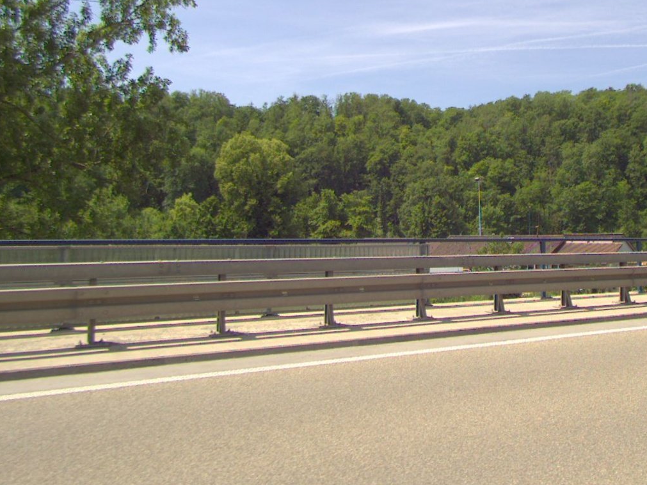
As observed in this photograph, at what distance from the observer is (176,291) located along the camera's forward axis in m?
6.90

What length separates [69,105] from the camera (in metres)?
21.4

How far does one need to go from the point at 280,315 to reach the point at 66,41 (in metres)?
17.7

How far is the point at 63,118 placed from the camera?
68.0 feet

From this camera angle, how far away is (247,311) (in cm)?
822

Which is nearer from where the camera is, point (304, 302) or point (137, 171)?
point (304, 302)

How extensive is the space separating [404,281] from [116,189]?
51.8 ft

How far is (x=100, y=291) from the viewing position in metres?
6.65

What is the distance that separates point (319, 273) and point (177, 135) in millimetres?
15424

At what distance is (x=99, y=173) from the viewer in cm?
2277

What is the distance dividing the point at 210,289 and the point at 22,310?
5.81 ft

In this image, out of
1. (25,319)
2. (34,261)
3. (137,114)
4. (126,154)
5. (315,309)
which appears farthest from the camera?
(126,154)

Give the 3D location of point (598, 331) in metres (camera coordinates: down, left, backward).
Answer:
(1.01, -3.23, -7.14)

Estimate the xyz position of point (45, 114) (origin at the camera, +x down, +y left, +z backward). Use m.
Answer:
(-4.29, 9.45, -22.85)

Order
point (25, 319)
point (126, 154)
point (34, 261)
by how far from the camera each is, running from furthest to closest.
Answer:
point (126, 154) → point (25, 319) → point (34, 261)

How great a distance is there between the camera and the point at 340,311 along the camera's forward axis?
8.36 metres

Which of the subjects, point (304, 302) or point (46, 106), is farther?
point (46, 106)

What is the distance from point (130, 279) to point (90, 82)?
16.7 m

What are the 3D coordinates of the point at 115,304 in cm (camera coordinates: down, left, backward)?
(58, 204, -661)

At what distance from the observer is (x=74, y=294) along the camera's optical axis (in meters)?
6.56

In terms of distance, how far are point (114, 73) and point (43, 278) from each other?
51.2 ft

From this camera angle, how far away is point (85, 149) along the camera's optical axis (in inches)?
763

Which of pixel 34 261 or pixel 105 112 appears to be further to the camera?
pixel 105 112
